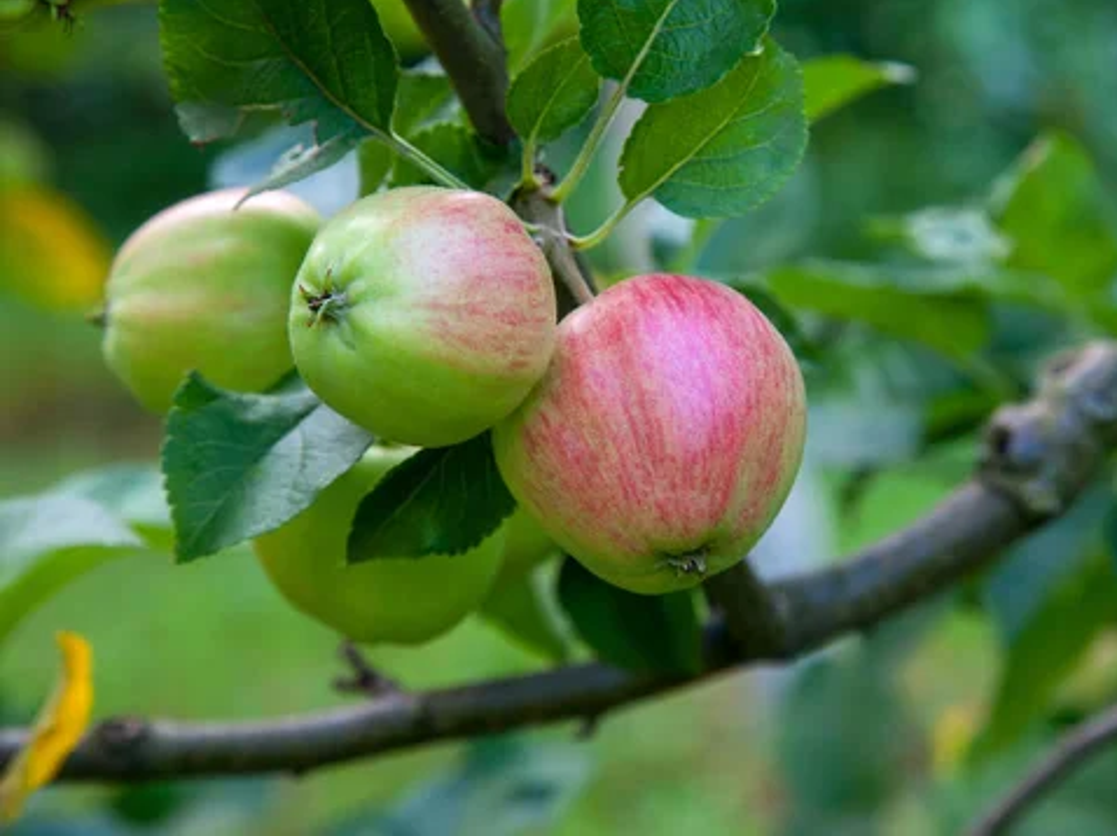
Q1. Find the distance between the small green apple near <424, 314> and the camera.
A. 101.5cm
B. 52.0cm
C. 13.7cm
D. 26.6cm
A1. B. 52.0cm

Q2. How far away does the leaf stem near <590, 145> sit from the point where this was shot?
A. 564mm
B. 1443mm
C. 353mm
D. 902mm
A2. A. 564mm

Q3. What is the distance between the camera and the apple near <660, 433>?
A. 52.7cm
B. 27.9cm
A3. A. 52.7cm

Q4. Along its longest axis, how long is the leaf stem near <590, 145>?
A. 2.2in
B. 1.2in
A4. B. 1.2in

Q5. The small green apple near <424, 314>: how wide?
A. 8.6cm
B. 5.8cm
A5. B. 5.8cm

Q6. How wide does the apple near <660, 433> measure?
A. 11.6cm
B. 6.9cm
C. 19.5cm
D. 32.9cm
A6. B. 6.9cm

